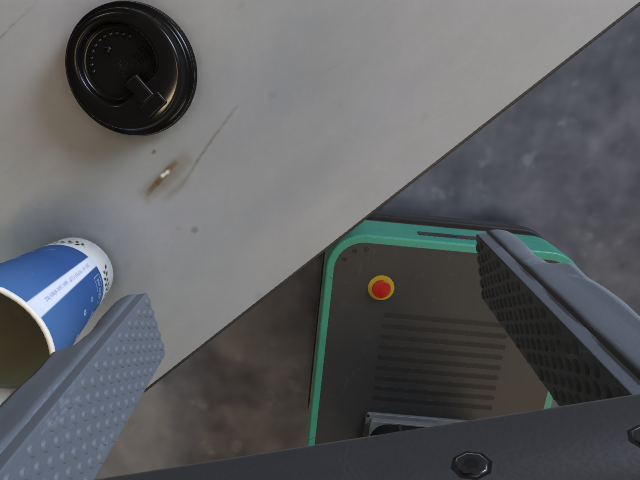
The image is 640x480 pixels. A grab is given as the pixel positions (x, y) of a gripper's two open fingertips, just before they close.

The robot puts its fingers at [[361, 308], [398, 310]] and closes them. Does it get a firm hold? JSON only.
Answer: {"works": false, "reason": "misses"}

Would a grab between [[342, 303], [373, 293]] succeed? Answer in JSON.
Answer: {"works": false, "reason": "finger_hits_object"}

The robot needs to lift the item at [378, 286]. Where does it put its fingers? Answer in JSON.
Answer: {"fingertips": [[365, 292], [396, 284]]}

